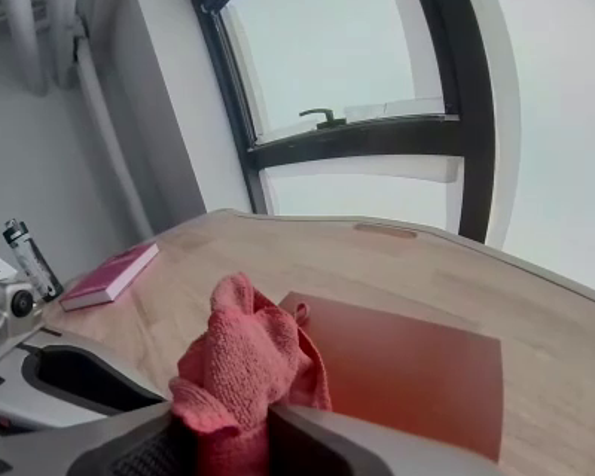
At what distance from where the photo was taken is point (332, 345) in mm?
146

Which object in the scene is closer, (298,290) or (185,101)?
(298,290)

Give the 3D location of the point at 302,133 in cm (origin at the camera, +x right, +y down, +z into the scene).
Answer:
(3.3, -41.0, 89.8)

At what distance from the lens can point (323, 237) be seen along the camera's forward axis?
0.425 metres

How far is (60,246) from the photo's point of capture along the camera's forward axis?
3.683ft

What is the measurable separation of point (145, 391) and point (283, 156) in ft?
3.269

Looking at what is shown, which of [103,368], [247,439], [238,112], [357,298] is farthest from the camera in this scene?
[238,112]

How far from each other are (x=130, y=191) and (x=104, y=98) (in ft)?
2.100

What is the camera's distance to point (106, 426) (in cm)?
3.7

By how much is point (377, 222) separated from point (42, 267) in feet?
2.835

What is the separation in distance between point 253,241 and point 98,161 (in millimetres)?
1761

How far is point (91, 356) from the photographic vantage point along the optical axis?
0.092 metres

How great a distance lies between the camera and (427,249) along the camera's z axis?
33.6 cm

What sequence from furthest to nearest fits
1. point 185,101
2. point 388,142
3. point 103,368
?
point 185,101
point 388,142
point 103,368

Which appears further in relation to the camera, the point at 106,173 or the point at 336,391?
the point at 106,173

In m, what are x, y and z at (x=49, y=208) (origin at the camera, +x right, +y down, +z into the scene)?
(-1.777, -0.355, 1.061)

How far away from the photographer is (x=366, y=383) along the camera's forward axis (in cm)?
11.7

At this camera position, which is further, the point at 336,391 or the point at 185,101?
the point at 185,101

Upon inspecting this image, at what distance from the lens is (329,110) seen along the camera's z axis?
817 millimetres

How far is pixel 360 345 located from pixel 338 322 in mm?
28

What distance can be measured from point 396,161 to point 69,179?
2.032 metres

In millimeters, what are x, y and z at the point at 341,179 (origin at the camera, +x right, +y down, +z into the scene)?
(168, -223, 896)

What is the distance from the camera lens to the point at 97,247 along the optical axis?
134.7 centimetres
